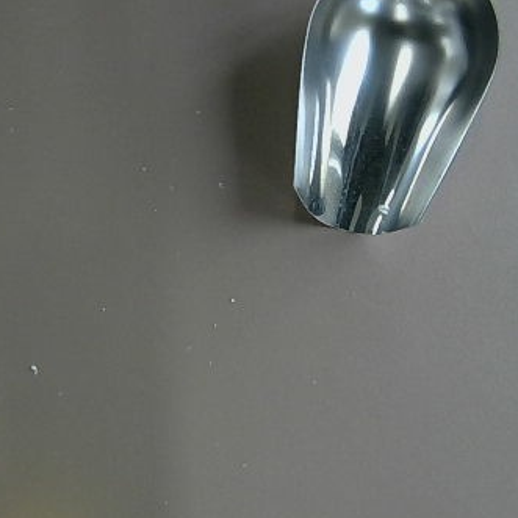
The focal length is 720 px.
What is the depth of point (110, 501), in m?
0.382
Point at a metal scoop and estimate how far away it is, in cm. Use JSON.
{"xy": [404, 33], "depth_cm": 37.7}
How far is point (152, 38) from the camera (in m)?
0.407
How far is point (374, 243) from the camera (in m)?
0.392
